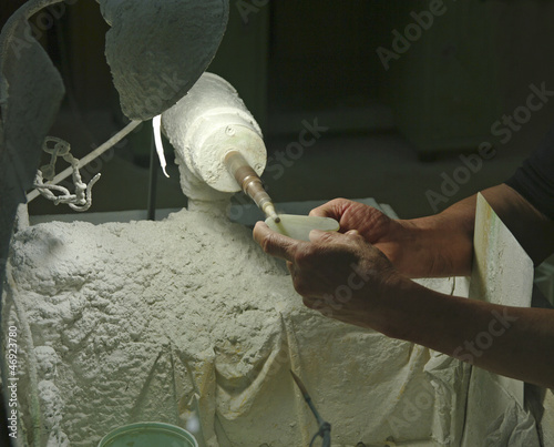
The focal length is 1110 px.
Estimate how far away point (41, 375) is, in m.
1.14
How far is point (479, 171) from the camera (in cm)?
155.9
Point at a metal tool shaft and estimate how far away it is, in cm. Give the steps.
Pixel: (250, 183)
Edges: (228, 152), (278, 221)
Size in pixels = sqrt((278 - 228)**2 + (221 - 152)**2) = 85 px
True size ~ 9.0 cm
Depth = focal length * true size / size in pixels = 1110 * 9.0 / 85 = 117.5 cm
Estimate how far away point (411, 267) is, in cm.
122.3
